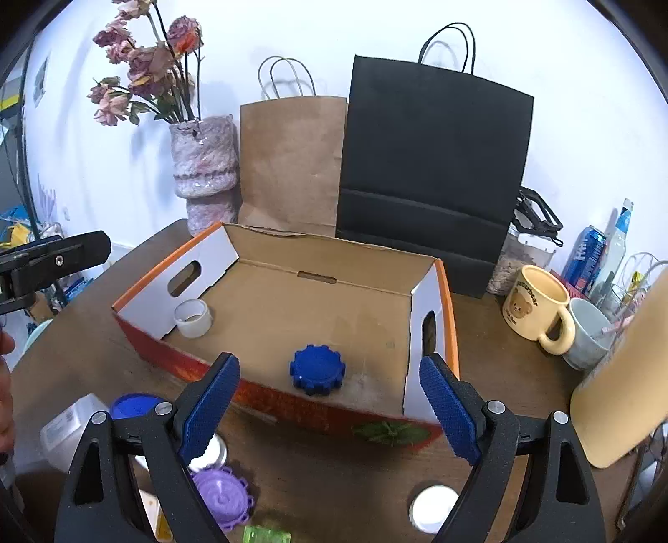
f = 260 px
### quick q: the surface at (432, 160) under 20 cm from the cam? (yes/no)
no

### Next, the distance between the surface at (408, 467) and the surface at (272, 415). Give it in cm.
12.5 cm

### Taking depth into account, what's the distance between the surface at (401, 224) and the surface at (450, 409)? Give it in cm.
30.1 cm

### How far away from the viewer does the surface at (272, 415) sit? Give it in cm.
19.6 cm

### The surface at (401, 224) is it farther from camera than the surface at (186, 251)? (yes/no)
yes

### Guess how far the surface at (195, 176) is from the lens. Give it in cm.
37.3 cm

### The surface at (186, 251) and the surface at (195, 176): distance? Give it in cm.
16.8 cm

### Which of these two is further from the camera: the surface at (408, 467), the surface at (450, 409)?
the surface at (408, 467)

